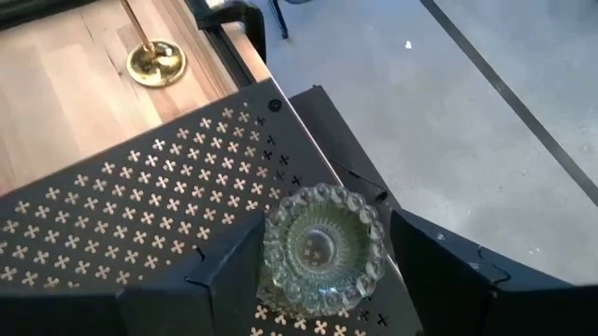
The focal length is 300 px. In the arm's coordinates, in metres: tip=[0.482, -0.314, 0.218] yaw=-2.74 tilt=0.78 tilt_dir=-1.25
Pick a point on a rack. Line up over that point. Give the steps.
Rack: at (140, 195)
Where the gripper would land: (332, 221)
Error right in the picture ~ -0.102 m
Error up in the picture ~ 0.030 m
Picture right, in the arm's axes = (cos(yaw), sin(yaw)) = (cos(-2.74), sin(-2.74)) = (-0.920, -0.391)
Picture up, in the arm's axes = (-sin(yaw), cos(yaw)) = (0.391, -0.920)
Move = error right * picture right + error up * picture up = -0.102 * (-0.920, -0.391) + 0.030 * (0.391, -0.920) = (0.106, 0.012) m
Target = tip + move = (0.482, -0.314) + (0.106, 0.012) = (0.588, -0.302) m
Length of the move = sqrt(0.106**2 + 0.012**2) = 0.107 m
Lined up already (within 0.02 m)? 0.107 >= 0.02, so no
